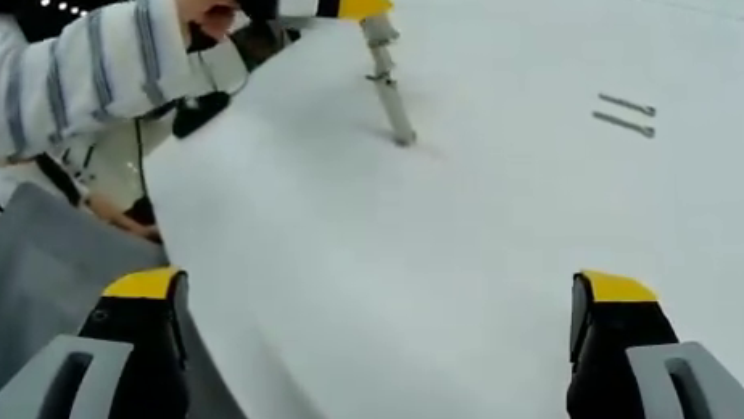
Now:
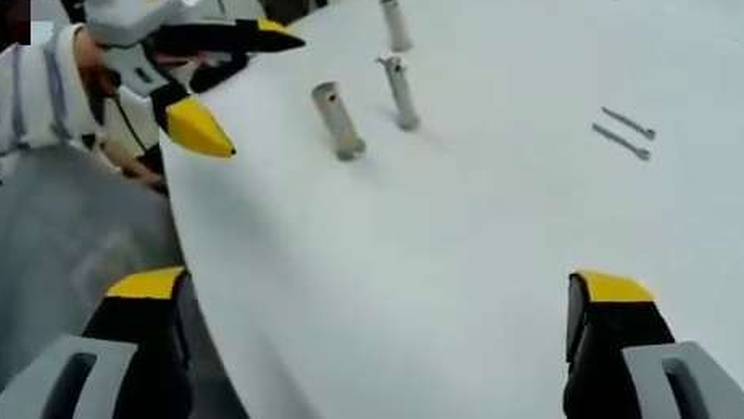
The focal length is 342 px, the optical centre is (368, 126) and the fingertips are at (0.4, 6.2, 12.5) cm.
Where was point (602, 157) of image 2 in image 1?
[602, 143]
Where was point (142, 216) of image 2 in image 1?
[134, 259]
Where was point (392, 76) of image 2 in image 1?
[383, 91]
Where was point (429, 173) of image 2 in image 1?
[431, 183]
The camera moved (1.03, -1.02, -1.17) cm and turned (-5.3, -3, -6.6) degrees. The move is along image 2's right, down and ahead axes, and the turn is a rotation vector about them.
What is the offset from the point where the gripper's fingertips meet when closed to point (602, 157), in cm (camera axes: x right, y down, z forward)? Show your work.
In image 1: (602, 143)
Lens distortion: too large to triangulate
Depth ≈ 19.8 cm
Right of the camera ≈ 16.4 cm
Down from the camera ≈ 2.2 cm
Offset = (right, down, depth) - fingertips = (16.4, 2.2, 19.8) - (0.4, 6.2, 12.5) = (16.0, -4.0, 7.3) cm
Is that point where the fingertips would close? no
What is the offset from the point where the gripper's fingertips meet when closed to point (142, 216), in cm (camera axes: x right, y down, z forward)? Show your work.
In image 1: (134, 259)
Lens distortion: too large to triangulate
Depth ≈ 26.8 cm
Right of the camera ≈ -21.7 cm
Down from the camera ≈ 8.6 cm
Offset = (right, down, depth) - fingertips = (-21.7, 8.6, 26.8) - (0.4, 6.2, 12.5) = (-22.1, 2.4, 14.3) cm
Is that point where the fingertips would close? no
